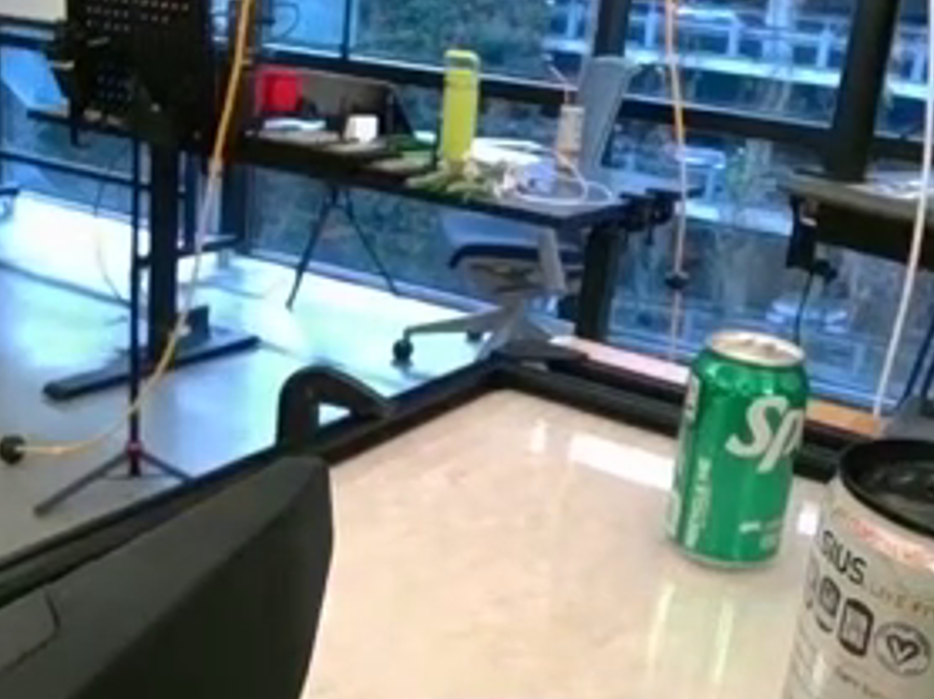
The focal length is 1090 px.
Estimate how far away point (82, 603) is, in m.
0.07
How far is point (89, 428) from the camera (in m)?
2.66
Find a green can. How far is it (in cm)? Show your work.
Position in the image: (744, 411)
Edge pixels: (716, 561), (759, 333)
Span in the image = √((759 − 716)² + (561 − 333)²) = 232 px
Physical span ≈ 12.7 cm
Depth = focal length × physical span / span in the image = 1090 × 12.7 / 232 = 59.7 cm
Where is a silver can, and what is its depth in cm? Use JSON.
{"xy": [902, 596], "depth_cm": 20.6}
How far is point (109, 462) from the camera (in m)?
2.50
